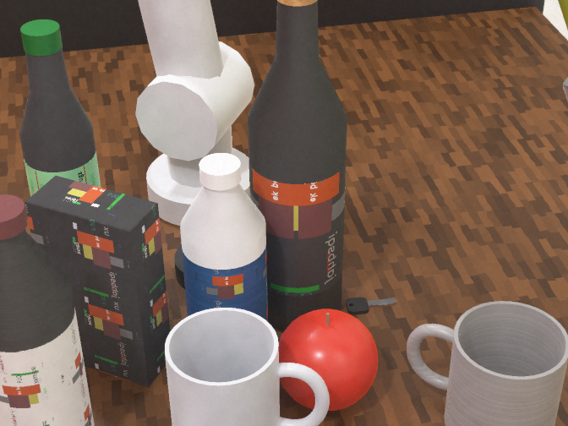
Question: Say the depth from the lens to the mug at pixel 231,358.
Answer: 78.2 cm

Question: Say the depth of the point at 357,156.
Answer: 109.5 cm

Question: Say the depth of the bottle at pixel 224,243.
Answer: 76.3 cm

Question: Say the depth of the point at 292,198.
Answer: 79.5 cm

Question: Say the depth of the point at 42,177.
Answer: 87.2 cm

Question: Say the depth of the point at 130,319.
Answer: 78.7 cm

